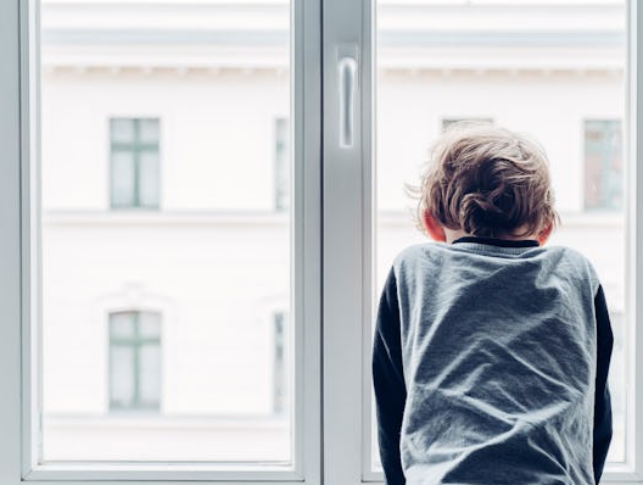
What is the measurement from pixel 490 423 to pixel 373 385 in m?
0.21

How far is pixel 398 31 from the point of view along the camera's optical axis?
1.09 meters

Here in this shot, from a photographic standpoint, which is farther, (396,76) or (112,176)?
(112,176)

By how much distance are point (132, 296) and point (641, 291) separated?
5.95 feet

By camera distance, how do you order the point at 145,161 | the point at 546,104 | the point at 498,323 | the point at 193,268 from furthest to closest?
the point at 193,268 > the point at 145,161 > the point at 546,104 > the point at 498,323

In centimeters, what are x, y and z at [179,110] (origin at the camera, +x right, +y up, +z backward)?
(-55, 51, -292)

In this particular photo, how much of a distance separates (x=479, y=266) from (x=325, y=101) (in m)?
0.34

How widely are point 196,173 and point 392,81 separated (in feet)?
7.70

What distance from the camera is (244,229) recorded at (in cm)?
314

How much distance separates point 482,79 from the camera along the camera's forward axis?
121cm

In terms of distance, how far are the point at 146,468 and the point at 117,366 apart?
174cm

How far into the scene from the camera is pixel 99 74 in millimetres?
1890

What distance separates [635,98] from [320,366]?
57 centimetres

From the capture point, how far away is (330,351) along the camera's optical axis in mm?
1030

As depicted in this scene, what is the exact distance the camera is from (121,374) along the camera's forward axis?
256cm

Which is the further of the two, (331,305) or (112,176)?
(112,176)

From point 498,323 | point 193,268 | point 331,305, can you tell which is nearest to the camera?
point 498,323

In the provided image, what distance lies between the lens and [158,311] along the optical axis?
2775mm

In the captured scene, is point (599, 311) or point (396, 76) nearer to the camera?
point (599, 311)

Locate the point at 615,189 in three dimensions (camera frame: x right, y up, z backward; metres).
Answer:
(0.44, 0.08, -1.12)

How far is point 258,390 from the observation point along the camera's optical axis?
1.55 meters

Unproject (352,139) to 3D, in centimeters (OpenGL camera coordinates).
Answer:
(4, 14, -102)

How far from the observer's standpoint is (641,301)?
3.37 ft
